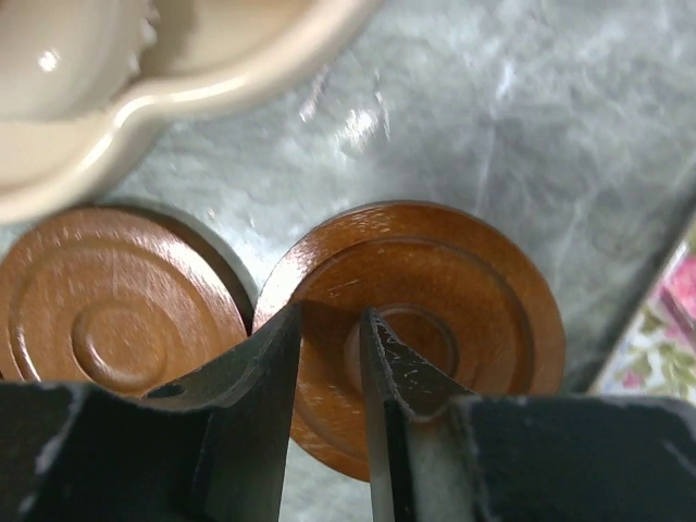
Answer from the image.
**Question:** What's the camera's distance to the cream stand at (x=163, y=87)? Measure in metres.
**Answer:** 0.132 m.

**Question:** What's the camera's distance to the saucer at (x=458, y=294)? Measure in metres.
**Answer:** 0.143 m.

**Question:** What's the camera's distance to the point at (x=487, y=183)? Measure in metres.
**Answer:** 0.141 m.

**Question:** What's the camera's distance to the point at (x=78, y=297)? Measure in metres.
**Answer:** 0.169 m.

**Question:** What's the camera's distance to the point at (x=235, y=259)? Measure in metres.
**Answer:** 0.160 m.

